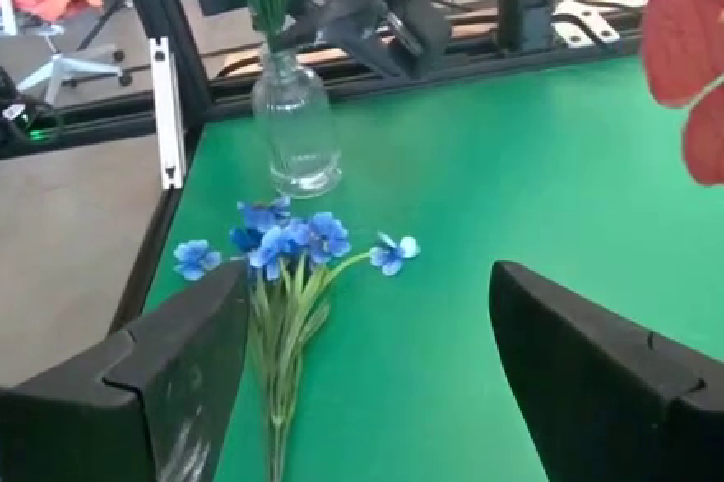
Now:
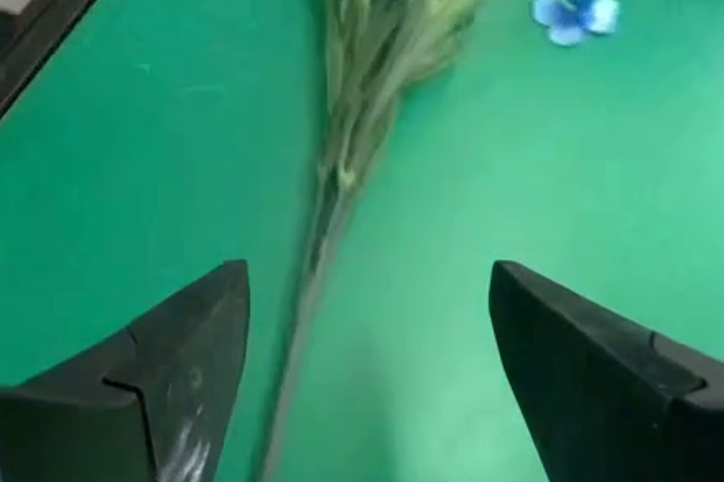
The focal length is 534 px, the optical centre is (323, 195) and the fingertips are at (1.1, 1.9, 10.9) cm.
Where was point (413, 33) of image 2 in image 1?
[291, 316]
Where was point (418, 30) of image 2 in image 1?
[295, 314]
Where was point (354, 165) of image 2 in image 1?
[281, 411]
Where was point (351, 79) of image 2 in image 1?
[268, 357]
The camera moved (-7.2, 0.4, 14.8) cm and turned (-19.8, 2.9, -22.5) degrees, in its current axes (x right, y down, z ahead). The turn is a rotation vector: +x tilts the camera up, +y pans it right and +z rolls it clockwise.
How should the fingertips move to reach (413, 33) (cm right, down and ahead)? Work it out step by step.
In image 1: (291, 316)
Lens distortion: small
Corrected for the turn = (291, 316) rotated by (19.8, -2.9, 22.5) degrees = (257, 107)
Parallax in x = 257 - 413 = -156 px
Pixels from centre = 257 - 323 = -66 px
Depth = (focal length * move right - pixels from centre * move ahead) / parallax = (534 * (-7.2) - (-66) * 14.8) / (-156) = (-3844.8 - (-976.8)) / (-156) = -2868 / (-156) = 18.4 cm
Right of the camera = (x - centre x) * depth / focal length = (413 - 323) * 18.4 / 534 = 3.1 cm
Down from the camera = (y - centre y) * depth / focal length = (33 - 195) * 18.4 / 534 = -5.6 cm
Offset = (right, down, depth) - fingertips = (3.1, -5.6, 18.4) - (1.1, 1.9, 10.9) = (2.0, -7.5, 7.5) cm
Between the fingers? no
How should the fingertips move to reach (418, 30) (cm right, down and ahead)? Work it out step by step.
In image 1: (295, 314)
Lens distortion: small
Corrected for the turn = (295, 314) rotated by (19.8, -2.9, 22.5) degrees = (261, 107)
Parallax in x = 261 - 418 = -157 px
Pixels from centre = 261 - 323 = -62 px
Depth = (focal length * move right - pixels from centre * move ahead) / parallax = (534 * (-7.2) - (-62) * 14.8) / (-157) = (-3844.8 - (-917.6)) / (-157) = -2927.2 / (-157) = 18.6 cm
Right of the camera = (x - centre x) * depth / focal length = (418 - 323) * 18.6 / 534 = 3.3 cm
Down from the camera = (y - centre y) * depth / focal length = (30 - 195) * 18.6 / 534 = -5.7 cm
Offset = (right, down, depth) - fingertips = (3.3, -5.7, 18.6) - (1.1, 1.9, 10.9) = (2.2, -7.6, 7.7) cm
Between the fingers? no
